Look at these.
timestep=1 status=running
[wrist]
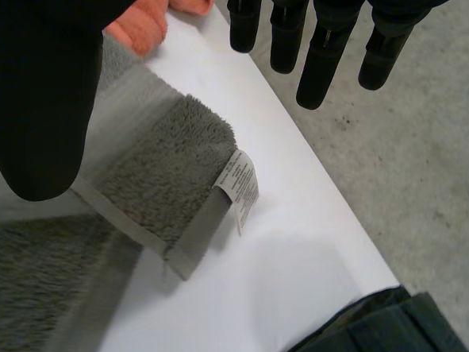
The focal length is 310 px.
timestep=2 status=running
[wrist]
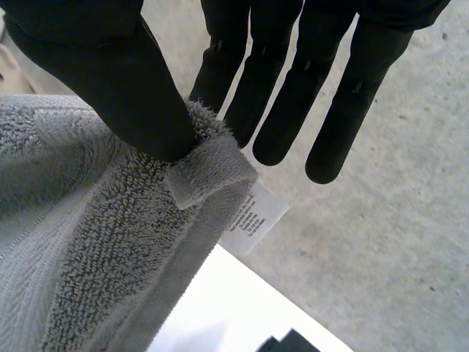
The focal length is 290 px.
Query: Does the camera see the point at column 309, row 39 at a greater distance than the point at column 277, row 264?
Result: no
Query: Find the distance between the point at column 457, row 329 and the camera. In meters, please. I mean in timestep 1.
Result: 0.481 meters
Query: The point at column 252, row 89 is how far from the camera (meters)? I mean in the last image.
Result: 0.143 meters
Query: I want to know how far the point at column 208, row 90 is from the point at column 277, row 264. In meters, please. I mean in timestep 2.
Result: 0.572 meters
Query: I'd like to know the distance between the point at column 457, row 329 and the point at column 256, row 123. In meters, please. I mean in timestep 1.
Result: 0.442 meters
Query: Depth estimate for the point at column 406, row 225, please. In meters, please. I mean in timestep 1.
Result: 0.501 meters
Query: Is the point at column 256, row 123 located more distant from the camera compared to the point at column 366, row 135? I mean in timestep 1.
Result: no
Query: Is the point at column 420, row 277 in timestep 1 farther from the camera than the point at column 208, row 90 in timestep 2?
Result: yes
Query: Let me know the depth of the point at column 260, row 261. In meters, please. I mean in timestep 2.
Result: 0.653 meters
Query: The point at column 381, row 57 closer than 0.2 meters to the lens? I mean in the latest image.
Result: yes
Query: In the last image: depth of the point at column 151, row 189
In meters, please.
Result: 0.116 meters
